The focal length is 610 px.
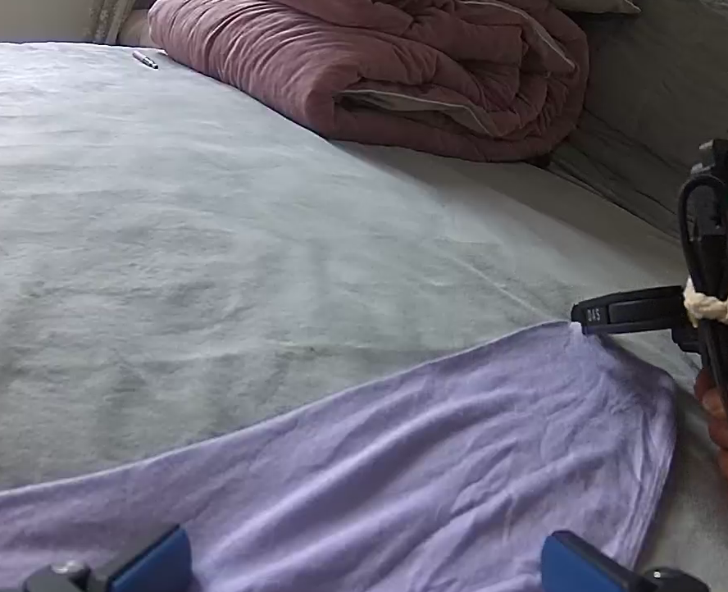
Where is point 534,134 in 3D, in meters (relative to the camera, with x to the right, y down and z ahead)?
(0.263, -0.260, 0.918)

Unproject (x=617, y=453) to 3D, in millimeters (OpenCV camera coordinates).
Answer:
(113, 67, 249)

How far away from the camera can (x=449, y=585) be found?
0.16 meters

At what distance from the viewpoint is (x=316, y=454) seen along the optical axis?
0.19 metres

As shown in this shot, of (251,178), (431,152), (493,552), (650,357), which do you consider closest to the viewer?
(493,552)

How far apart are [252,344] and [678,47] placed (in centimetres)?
92.9

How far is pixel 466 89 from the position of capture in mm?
803

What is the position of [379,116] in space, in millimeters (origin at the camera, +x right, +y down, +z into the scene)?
(19, -222, 731)

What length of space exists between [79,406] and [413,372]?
0.14 meters

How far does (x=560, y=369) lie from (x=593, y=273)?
212 millimetres

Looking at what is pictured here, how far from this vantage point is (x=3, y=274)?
0.767ft

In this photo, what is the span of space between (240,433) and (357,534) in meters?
0.05

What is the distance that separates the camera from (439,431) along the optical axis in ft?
0.74

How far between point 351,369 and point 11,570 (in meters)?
0.16

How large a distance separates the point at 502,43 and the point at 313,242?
0.59 metres

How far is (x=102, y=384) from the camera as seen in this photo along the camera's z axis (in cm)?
19.1

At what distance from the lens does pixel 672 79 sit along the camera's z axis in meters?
0.85

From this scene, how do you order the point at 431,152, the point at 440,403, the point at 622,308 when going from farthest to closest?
the point at 431,152
the point at 622,308
the point at 440,403

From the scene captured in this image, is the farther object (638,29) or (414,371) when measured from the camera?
(638,29)

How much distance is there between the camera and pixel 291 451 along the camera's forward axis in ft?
0.63

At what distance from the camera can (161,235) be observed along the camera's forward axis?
0.31m

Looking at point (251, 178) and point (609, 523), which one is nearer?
point (609, 523)

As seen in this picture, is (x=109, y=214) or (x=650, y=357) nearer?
(x=109, y=214)
